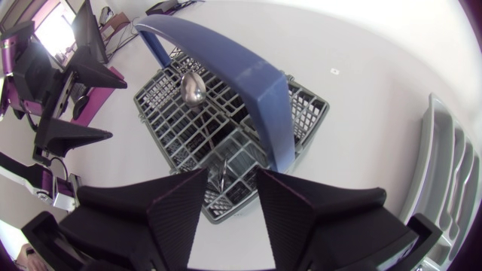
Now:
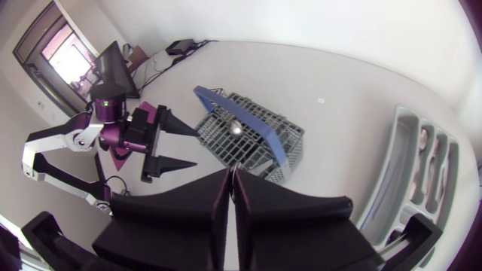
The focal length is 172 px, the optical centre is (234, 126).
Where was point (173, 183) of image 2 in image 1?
[119, 170]
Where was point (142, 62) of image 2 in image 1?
[122, 27]
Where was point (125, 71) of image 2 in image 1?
[95, 31]
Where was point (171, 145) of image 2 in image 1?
[124, 118]
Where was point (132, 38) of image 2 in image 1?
[117, 2]
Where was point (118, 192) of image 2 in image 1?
[70, 174]
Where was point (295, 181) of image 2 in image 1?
hidden
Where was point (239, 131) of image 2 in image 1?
[199, 95]
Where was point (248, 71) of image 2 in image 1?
[236, 29]
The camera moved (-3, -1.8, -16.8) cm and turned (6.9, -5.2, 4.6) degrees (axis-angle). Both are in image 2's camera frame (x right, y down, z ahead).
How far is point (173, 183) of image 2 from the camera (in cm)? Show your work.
In image 1: (119, 170)
Lens distortion: too large to triangulate
Depth: about 48.9 cm
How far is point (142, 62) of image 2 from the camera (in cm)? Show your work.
In image 1: (122, 27)
Lens distortion: too large to triangulate
Depth: about 135.2 cm
